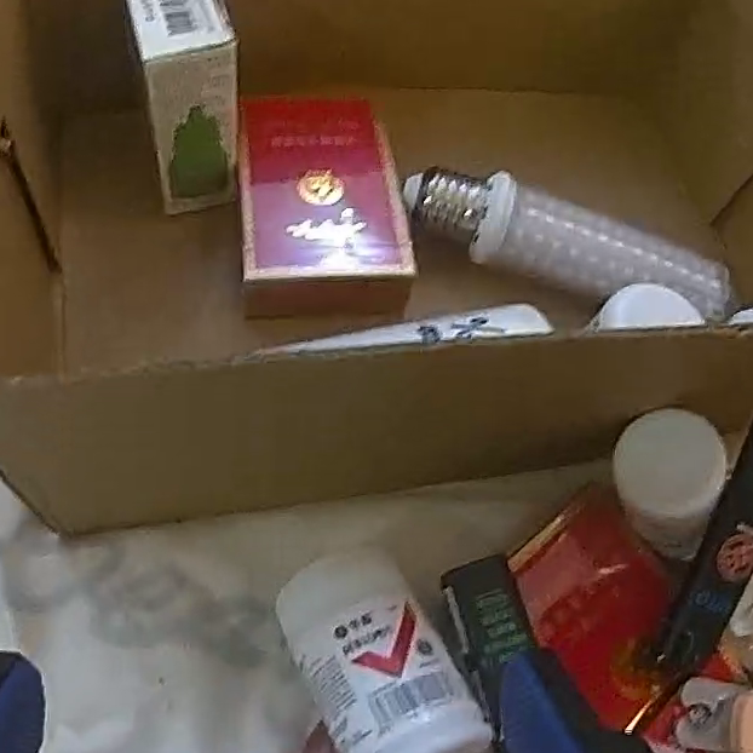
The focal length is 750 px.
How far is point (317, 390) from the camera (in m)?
0.14
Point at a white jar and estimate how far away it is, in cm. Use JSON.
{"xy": [400, 708], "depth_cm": 15.3}
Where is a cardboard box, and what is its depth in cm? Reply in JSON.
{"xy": [581, 36], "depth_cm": 25.3}
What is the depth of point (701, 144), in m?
0.26
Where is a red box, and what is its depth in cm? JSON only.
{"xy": [326, 228], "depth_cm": 22.6}
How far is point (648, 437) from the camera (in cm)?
18.0
